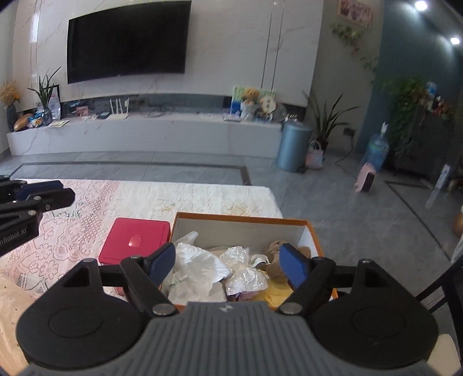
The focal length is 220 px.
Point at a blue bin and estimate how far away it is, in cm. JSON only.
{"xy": [294, 146], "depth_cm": 164.4}
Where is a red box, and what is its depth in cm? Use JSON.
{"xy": [134, 241], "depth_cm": 35.3}
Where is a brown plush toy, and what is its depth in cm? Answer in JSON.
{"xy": [273, 249], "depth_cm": 44.3}
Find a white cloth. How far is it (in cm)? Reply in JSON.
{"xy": [200, 266], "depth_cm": 36.9}
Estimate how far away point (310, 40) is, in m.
1.509
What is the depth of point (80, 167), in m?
1.553
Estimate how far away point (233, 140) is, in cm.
181.1
